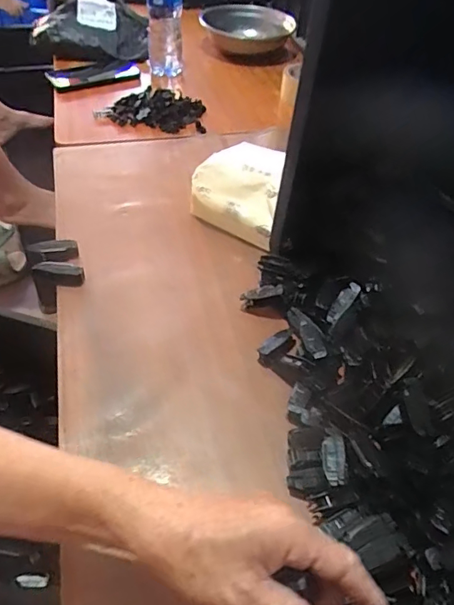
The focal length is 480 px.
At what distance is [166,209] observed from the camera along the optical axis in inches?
25.53

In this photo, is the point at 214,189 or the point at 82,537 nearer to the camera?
the point at 82,537

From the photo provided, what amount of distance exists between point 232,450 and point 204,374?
0.077 meters

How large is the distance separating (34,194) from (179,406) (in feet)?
2.475

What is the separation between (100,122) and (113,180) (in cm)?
17.4

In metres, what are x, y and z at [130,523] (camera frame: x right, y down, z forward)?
(-0.053, 0.120, 0.262)

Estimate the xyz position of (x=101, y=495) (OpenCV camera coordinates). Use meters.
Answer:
(-0.070, 0.108, 0.268)

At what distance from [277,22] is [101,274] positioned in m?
0.938

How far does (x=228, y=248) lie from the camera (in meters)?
0.605

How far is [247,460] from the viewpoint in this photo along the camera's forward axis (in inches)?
17.27

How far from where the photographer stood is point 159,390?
456 mm

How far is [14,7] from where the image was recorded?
212.8cm

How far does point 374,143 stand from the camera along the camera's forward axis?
48.6 cm

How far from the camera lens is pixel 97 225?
0.619 meters

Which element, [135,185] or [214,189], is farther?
[135,185]

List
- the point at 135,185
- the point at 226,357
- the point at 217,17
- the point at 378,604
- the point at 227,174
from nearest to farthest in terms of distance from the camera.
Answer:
the point at 378,604 → the point at 226,357 → the point at 227,174 → the point at 135,185 → the point at 217,17

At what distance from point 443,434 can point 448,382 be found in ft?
0.158

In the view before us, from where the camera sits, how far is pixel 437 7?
0.397m

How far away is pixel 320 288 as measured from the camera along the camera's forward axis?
52.2 cm

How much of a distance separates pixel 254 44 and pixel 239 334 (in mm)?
832

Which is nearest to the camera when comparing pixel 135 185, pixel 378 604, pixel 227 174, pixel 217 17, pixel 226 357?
pixel 378 604

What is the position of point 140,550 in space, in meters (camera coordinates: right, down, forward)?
(-0.047, 0.134, 0.259)
